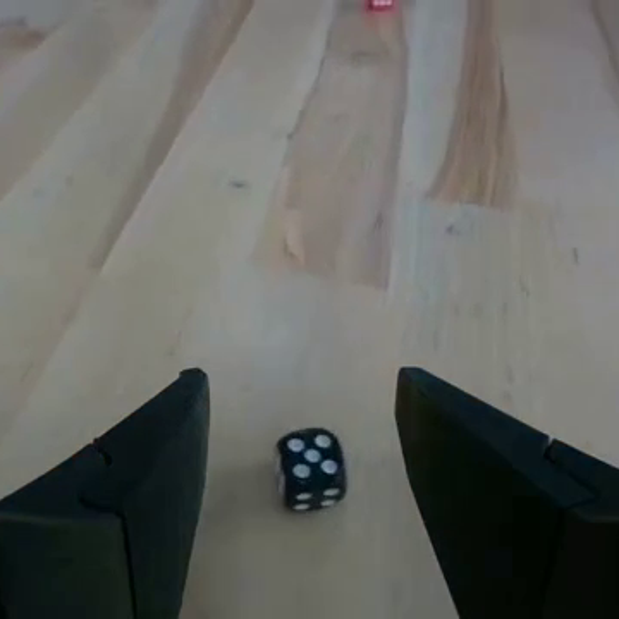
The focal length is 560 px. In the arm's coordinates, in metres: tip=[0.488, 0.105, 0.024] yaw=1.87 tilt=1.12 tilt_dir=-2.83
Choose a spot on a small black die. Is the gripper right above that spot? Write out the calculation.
Small black die: pixel (310, 468)
Going straight down, the gripper lands at: (312, 448)
Error right in the image ≈ 0.000 m
Error up in the image ≈ -0.004 m
Image right, in the arm's axes = (cos(yaw), sin(yaw)) = (cos(1.87), sin(1.87)) = (-0.295, 0.956)
Image up, in the arm's axes = (-sin(yaw), cos(yaw)) = (-0.956, -0.295)
Move = error right × image right + error up × image up = 0.000 × (-0.295, 0.956) + (-0.004) × (-0.956, -0.295) = (0.004, 0.001) m
Goal = tip + move = (0.488, 0.105) + (0.004, 0.001) = (0.492, 0.106) m
Length of the move = √(0.004² + 0.001²) = 0.004 m
Lined up (within 0.02 m)? 0.004 < 0.02, so yes
